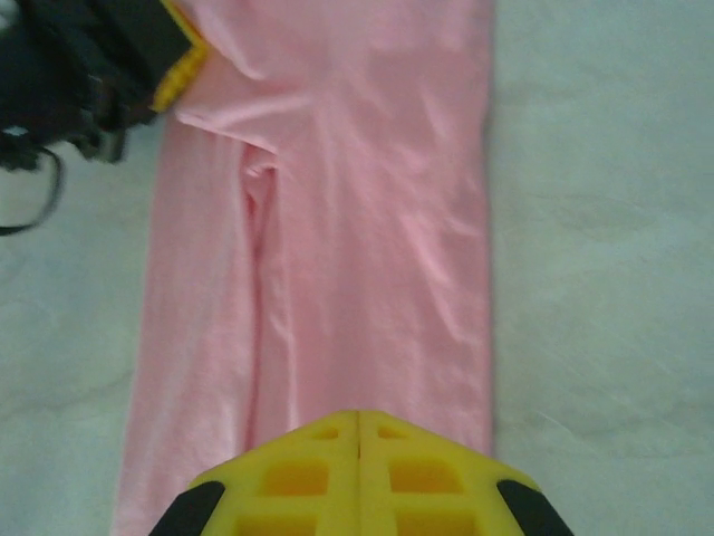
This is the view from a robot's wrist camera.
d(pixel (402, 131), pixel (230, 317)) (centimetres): 14.4
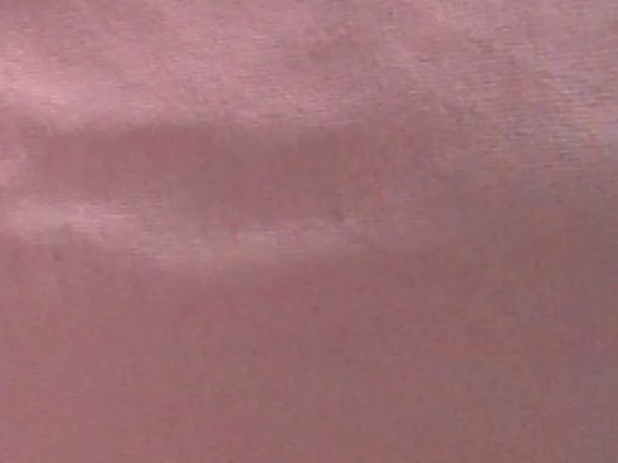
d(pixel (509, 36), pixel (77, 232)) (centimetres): 6.4
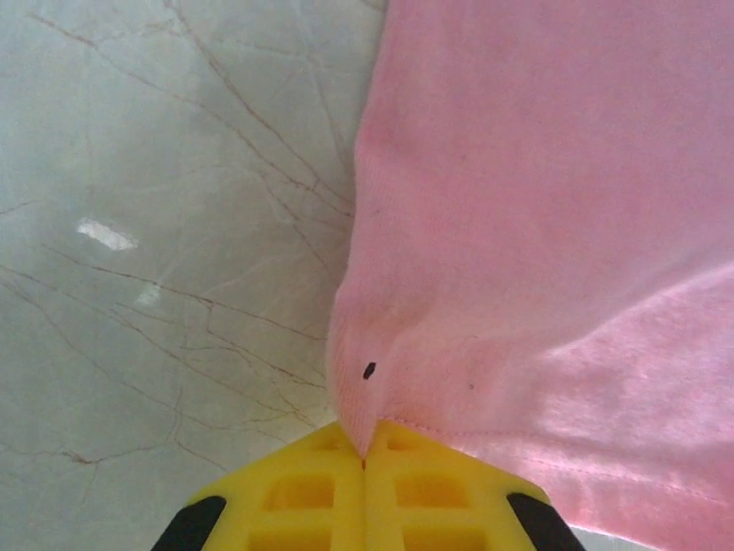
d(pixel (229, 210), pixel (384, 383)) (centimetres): 4.6
